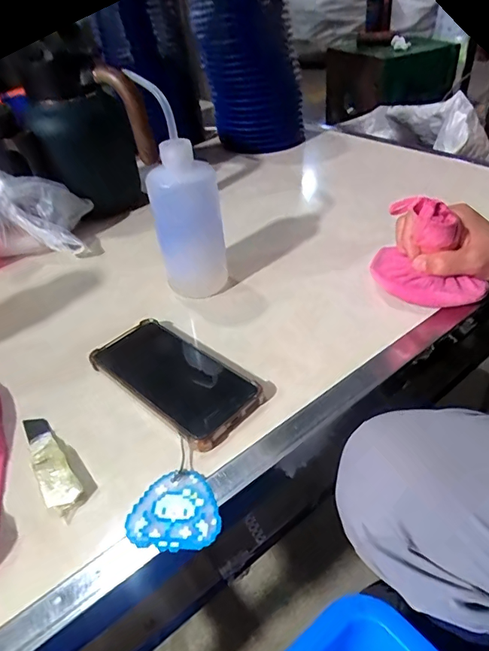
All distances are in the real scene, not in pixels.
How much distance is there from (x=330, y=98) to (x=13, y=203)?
1906mm

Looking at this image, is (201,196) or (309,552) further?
(309,552)

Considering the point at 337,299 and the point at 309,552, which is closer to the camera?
the point at 337,299

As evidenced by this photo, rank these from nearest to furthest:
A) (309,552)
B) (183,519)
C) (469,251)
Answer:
(183,519) < (469,251) < (309,552)

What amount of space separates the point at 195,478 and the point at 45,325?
0.27 meters

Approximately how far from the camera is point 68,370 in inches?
17.46

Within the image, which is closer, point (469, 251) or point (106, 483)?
point (106, 483)

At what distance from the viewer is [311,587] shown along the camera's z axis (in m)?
0.70

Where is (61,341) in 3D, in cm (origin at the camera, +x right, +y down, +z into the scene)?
(-19.5, 1.7, 48.3)

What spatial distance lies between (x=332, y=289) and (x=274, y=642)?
0.52m

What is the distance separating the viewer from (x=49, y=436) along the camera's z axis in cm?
37.3

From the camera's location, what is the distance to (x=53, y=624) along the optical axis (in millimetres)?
266

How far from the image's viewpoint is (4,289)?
0.55 meters

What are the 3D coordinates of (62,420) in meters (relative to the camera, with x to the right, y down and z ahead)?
(-0.158, 0.082, 0.391)

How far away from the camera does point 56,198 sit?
610 millimetres

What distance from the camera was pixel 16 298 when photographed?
20.97 inches

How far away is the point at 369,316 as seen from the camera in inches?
18.41

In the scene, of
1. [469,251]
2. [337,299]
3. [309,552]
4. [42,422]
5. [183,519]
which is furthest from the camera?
[309,552]

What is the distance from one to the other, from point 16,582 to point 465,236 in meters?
0.47

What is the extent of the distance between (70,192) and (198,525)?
0.52 meters

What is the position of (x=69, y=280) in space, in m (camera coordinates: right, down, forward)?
(-0.223, -0.057, 0.576)

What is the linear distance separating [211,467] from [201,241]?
24.1 cm

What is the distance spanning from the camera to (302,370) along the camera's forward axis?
0.41m
